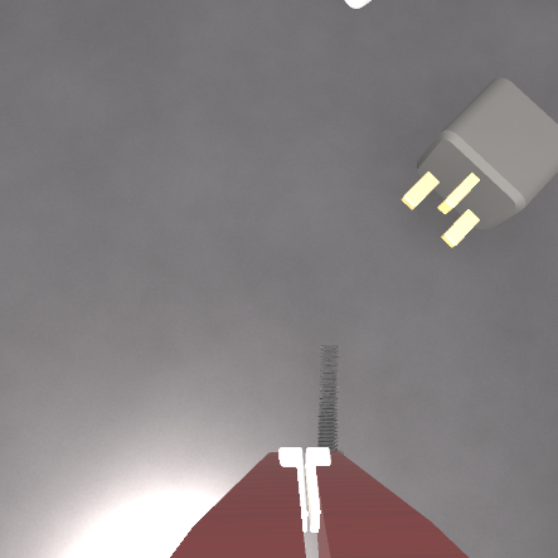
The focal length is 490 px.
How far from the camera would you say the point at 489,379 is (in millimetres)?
194

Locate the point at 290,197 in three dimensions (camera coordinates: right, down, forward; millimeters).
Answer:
(5, -33, 203)

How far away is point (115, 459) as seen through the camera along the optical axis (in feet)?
0.585

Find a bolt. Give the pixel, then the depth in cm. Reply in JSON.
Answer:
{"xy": [328, 398], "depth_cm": 17.9}

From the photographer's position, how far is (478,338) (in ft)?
0.646

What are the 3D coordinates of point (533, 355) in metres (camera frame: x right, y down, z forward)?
(0.104, 0.031, 0.197)

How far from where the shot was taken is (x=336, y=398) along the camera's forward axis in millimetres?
188

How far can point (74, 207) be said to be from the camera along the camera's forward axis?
196mm

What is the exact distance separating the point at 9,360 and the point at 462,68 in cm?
22.3

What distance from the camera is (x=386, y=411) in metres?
0.189

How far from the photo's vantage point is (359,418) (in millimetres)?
187

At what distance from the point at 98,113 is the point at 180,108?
33mm

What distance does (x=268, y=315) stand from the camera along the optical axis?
0.193 m

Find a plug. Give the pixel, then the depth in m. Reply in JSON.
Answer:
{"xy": [491, 159], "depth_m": 0.174}
